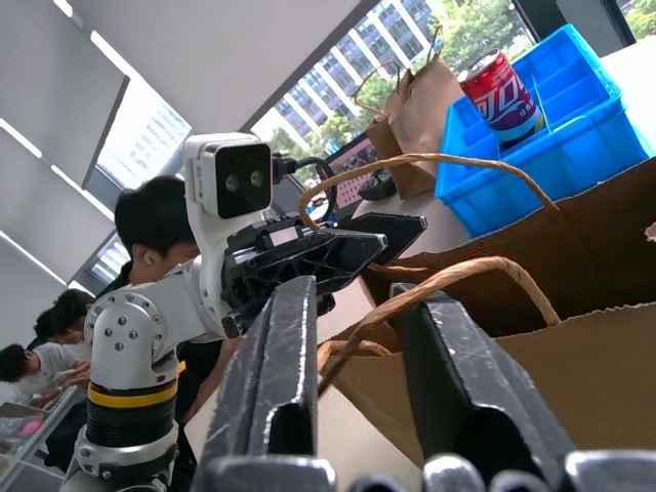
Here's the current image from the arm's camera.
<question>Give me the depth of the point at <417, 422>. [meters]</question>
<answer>0.081</answer>
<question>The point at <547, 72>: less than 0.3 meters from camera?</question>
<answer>No.</answer>
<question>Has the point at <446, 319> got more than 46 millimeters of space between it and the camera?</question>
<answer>Yes.</answer>
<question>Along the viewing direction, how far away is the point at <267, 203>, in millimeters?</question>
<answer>242</answer>
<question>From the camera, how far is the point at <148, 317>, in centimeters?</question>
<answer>26.4</answer>
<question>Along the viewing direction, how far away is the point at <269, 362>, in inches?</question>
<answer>2.6</answer>
